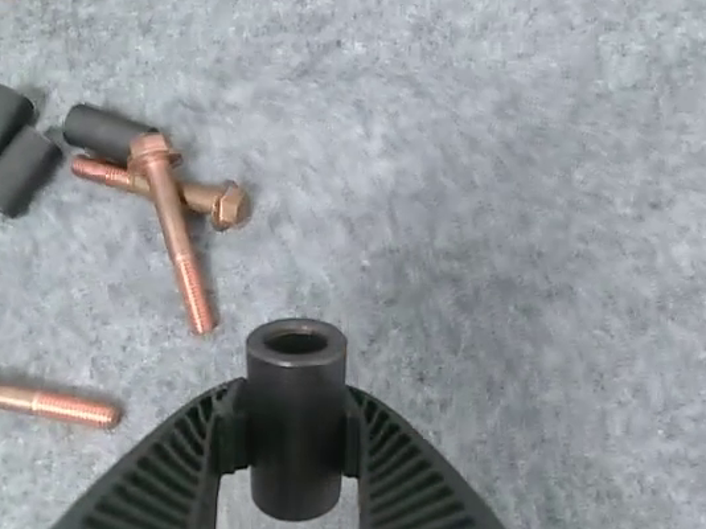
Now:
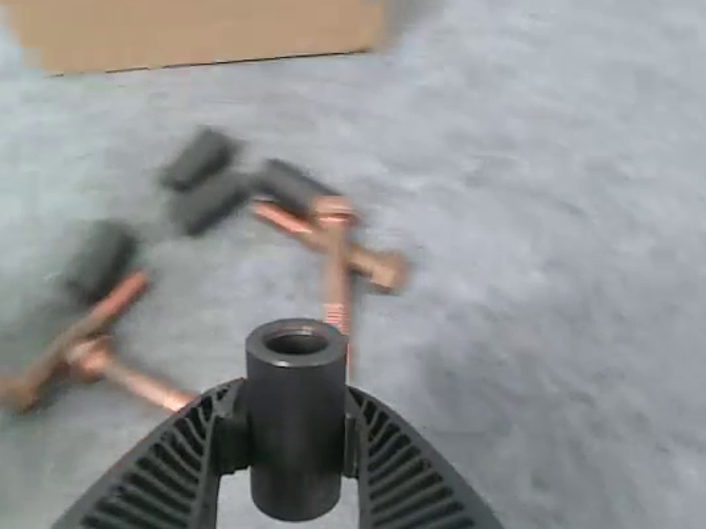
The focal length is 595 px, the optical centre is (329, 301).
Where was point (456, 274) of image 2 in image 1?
[301, 187]
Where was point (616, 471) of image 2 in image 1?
[489, 347]
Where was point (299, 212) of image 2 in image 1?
[119, 159]
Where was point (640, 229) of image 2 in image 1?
[478, 89]
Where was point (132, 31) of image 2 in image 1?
out of view
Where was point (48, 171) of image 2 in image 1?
out of view
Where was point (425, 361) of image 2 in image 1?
[288, 288]
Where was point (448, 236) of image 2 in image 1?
[285, 146]
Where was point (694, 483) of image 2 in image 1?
[563, 339]
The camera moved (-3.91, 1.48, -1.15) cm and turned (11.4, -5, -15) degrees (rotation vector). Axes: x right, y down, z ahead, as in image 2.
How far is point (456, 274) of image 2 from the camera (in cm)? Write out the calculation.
Match in image 1: (301, 187)
Lens distortion: small
Corrected for the turn = (301, 187) rotated by (-11.4, 5, 15) degrees = (367, 309)
Parallax in x = 367 − 456 = -89 px
Pixels from centre = 367 − 329 = 38 px
Depth = (focal length × move right − pixels from centre × move ahead) ÷ parallax = (595 × (-3.91) − 38 × (-1.15)) ÷ (-89) = (-2326.45 − (-43.7)) ÷ (-89) = -2282.75 ÷ (-89) = 25.6 cm
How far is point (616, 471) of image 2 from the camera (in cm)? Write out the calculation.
Match in image 1: (489, 347)
Lens distortion: small
Corrected for the turn = (489, 347) rotated by (-11.4, 5, 15) degrees = (519, 522)
Parallax in x = 519 − 616 = -97 px
Pixels from centre = 519 − 329 = 190 px
Depth = (focal length × move right − pixels from centre × move ahead) ÷ parallax = (595 × (-3.91) − 190 × (-1.15)) ÷ (-97) = (-2326.45 − (-218.5)) ÷ (-97) = -2107.95 ÷ (-97) = 21.7 cm
